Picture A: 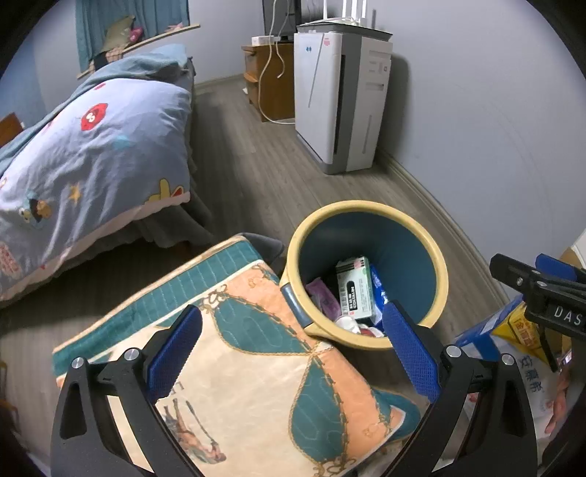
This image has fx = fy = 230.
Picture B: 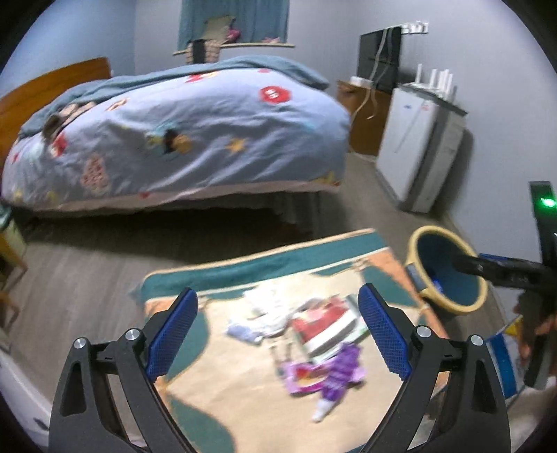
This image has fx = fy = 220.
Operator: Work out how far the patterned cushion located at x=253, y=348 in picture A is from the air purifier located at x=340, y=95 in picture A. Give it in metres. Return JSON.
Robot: {"result_m": 0.746}
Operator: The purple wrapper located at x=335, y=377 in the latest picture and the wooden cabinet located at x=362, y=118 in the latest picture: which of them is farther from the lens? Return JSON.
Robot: {"result": "wooden cabinet"}
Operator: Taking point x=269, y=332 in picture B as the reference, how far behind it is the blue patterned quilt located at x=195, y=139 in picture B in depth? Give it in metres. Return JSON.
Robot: {"result_m": 0.194}
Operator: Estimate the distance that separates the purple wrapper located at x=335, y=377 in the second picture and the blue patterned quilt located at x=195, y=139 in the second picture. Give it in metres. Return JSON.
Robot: {"result_m": 0.588}
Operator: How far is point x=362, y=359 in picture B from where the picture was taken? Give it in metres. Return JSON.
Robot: {"result_m": 0.279}
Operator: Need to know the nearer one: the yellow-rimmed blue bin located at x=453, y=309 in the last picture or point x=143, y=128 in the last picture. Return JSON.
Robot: {"result": "yellow-rimmed blue bin located at x=453, y=309 in the last picture"}
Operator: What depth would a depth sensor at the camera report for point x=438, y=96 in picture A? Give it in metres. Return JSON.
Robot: {"result_m": 0.498}
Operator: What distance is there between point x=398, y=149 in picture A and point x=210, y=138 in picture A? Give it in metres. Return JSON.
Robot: {"result_m": 0.988}
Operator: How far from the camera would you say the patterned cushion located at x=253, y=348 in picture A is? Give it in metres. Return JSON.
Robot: {"result_m": 0.277}
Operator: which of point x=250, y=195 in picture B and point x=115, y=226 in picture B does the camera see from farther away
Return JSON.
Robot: {"result": "point x=115, y=226 in picture B"}
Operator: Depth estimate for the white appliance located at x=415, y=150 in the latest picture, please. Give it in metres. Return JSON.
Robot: {"result_m": 0.783}
